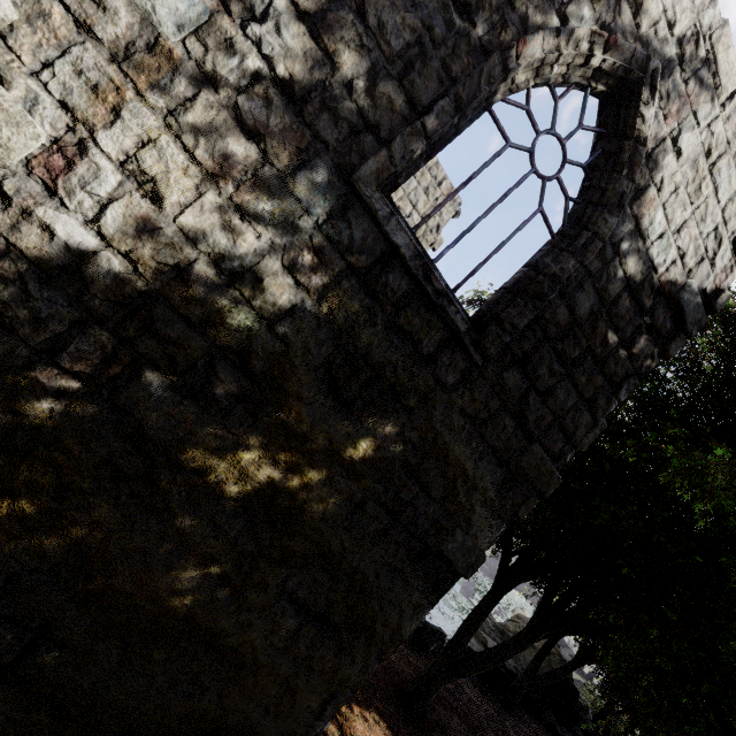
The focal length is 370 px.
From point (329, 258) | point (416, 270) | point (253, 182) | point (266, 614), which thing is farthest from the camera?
point (266, 614)

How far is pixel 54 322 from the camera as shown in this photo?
2.47 meters

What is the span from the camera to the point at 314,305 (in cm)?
304

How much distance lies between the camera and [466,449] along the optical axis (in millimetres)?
3891

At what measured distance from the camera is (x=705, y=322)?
4.78m

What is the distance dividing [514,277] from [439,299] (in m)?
1.11

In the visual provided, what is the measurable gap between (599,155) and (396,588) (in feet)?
16.9

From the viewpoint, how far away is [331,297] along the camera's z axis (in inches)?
121

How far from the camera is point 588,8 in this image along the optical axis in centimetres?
337

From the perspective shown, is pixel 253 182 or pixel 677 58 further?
pixel 677 58

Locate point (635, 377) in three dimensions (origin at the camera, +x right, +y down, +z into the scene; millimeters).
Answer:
(3346, 122, 4605)

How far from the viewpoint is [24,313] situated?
2404mm

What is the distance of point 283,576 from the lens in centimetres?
344

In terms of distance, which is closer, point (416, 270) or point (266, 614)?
point (416, 270)

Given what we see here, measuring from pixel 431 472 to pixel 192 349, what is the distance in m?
2.54

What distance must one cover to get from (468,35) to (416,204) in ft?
19.9

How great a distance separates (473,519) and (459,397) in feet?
4.84

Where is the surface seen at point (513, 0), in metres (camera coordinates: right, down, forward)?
(1.23, -3.11, 3.11)

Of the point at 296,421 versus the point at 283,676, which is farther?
the point at 283,676

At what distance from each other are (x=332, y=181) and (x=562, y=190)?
2.60 meters

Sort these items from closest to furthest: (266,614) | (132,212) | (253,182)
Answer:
(132,212) → (253,182) → (266,614)

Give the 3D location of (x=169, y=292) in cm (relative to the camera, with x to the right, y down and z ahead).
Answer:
(-144, -55, 267)

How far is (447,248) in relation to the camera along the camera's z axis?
11.7 feet
